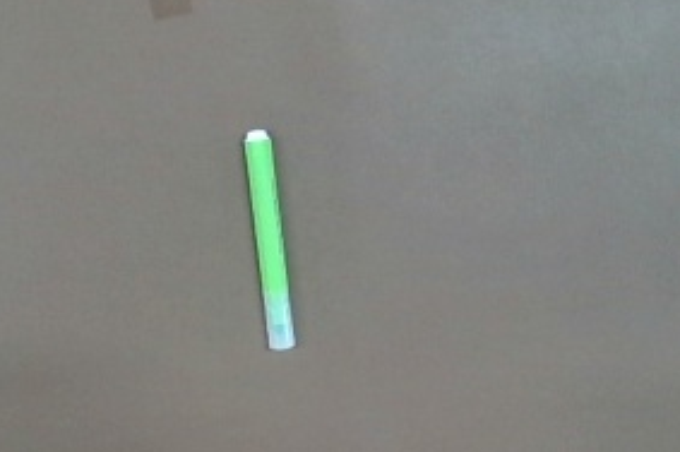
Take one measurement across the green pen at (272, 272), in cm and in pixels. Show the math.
Real size ≈ 13.4 cm
Edge pixels: (256, 130), (282, 350)
Size in pixels = √((282 − 256)² + (350 − 130)²) = 222 px
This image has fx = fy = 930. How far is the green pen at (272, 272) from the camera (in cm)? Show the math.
Distance = focal length × real size ÷ size in pixels = 930 × 13.4 ÷ 222 = 56.1 cm
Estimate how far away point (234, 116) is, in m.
0.560
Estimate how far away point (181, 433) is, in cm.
58.3
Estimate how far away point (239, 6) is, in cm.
55.2
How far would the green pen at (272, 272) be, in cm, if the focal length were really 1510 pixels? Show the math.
Distance = focal length × real size ÷ size in pixels = 1510 × 13.4 ÷ 222 = 91.1 cm
